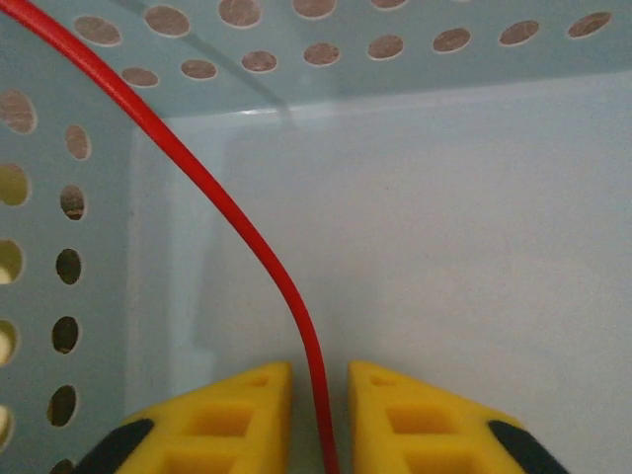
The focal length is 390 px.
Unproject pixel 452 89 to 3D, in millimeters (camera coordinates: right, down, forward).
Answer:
(36, -39, 105)

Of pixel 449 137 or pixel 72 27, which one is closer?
pixel 72 27

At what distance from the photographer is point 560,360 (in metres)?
0.094

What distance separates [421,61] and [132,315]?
9.8 centimetres

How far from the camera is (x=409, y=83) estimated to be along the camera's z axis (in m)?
0.102

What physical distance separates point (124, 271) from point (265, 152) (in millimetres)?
49

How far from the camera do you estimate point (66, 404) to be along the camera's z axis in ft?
0.270

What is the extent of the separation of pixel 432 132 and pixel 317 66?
0.117ft

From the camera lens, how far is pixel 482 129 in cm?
10.4

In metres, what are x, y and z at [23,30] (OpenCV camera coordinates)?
(-0.057, -0.039, 0.074)

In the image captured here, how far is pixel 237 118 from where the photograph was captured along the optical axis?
11.0cm

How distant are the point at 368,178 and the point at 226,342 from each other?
2.29 inches

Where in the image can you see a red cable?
[248,227]

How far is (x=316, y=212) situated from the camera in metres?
0.105

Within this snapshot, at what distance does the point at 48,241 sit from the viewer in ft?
0.261

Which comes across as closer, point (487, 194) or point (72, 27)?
point (72, 27)

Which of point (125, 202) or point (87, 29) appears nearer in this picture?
point (87, 29)

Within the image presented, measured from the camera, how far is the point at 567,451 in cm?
9.1
